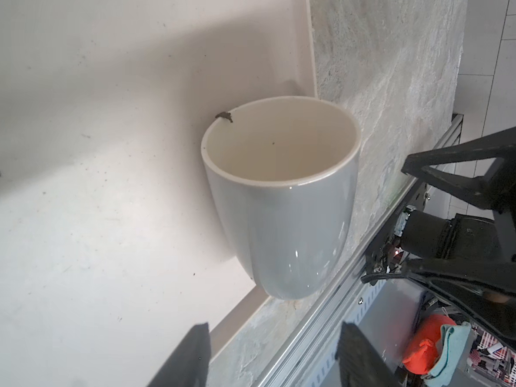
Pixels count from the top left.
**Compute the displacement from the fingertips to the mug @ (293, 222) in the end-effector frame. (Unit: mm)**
Right 10 millimeters / up 9 millimeters / forward 47 millimeters.

